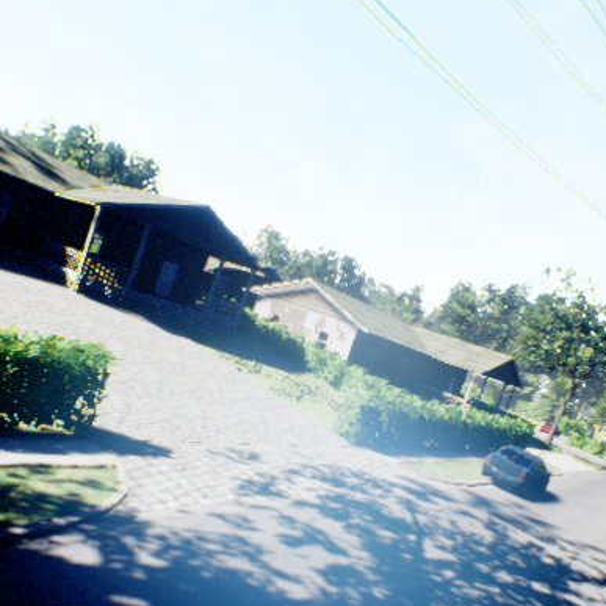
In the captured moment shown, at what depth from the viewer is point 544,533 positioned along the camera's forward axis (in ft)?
47.2

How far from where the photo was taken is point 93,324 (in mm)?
20655

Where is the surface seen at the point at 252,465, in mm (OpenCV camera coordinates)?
(-1197, 4055, 11981)

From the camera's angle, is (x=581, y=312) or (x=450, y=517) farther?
(x=581, y=312)

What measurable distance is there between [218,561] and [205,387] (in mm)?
11127

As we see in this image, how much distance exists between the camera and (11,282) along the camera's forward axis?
73.2ft

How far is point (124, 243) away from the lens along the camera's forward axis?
31945mm

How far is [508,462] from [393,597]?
13250mm

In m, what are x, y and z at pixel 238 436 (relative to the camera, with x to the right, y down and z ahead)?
(-1.82, 3.95, 14.35)

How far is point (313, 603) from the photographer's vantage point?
6.76 meters

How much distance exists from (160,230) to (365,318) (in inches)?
605

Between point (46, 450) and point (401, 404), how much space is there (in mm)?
13580

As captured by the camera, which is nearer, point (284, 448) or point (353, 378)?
point (284, 448)

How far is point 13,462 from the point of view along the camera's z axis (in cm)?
834

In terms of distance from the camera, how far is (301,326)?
37.2 metres

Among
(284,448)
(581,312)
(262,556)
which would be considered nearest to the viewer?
(262,556)

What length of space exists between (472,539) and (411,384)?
97.5 ft

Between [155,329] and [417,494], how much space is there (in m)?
15.3

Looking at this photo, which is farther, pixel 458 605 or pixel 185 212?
pixel 185 212

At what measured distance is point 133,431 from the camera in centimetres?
1191

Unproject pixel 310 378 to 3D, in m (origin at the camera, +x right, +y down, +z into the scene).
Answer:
(0.58, 4.81, 30.47)

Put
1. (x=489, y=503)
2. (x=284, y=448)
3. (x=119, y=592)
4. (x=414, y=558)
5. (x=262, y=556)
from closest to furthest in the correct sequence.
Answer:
(x=119, y=592) → (x=262, y=556) → (x=414, y=558) → (x=284, y=448) → (x=489, y=503)

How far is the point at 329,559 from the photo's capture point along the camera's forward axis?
828 centimetres
